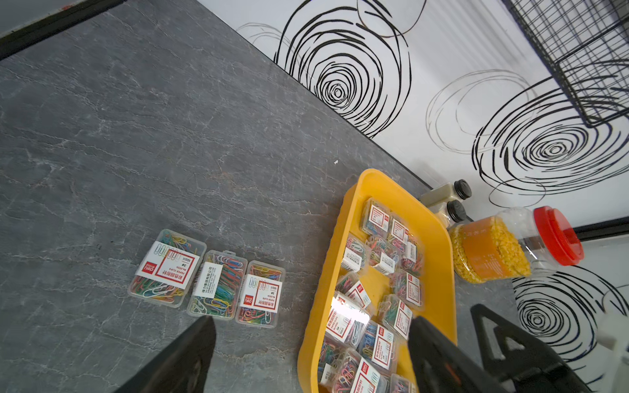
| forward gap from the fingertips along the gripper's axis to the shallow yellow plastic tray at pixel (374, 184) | 33.0 cm. |
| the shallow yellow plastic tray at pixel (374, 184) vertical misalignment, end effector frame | Down 8.2 cm. |
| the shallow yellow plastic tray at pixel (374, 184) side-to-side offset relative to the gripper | Right 12.1 cm. |
